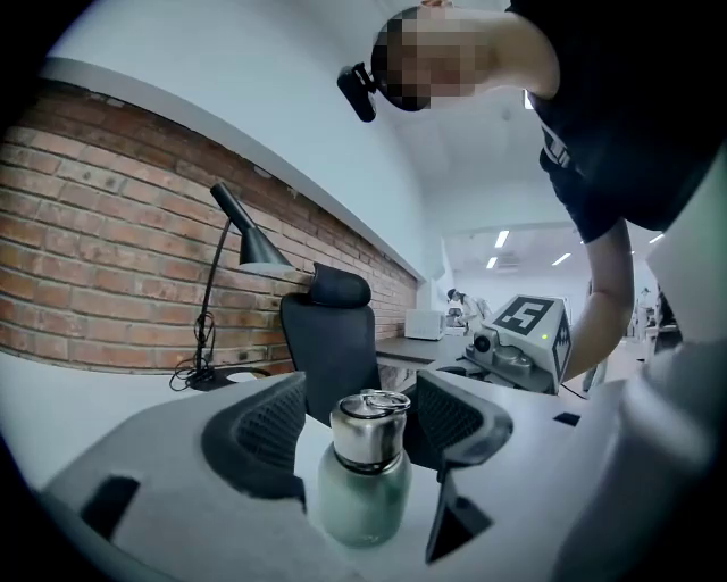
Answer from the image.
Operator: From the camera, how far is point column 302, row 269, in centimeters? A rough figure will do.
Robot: It's roughly 69 cm from the lens.
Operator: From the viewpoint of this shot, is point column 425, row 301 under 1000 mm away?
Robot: no
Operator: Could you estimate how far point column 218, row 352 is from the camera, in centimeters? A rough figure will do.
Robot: Maybe 40 cm.
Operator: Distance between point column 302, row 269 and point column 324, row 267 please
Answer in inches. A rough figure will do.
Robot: Best guess: 4 in.
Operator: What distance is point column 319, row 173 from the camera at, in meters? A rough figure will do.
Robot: About 0.59 m.
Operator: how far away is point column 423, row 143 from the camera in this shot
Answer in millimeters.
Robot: Close to 1709 mm.
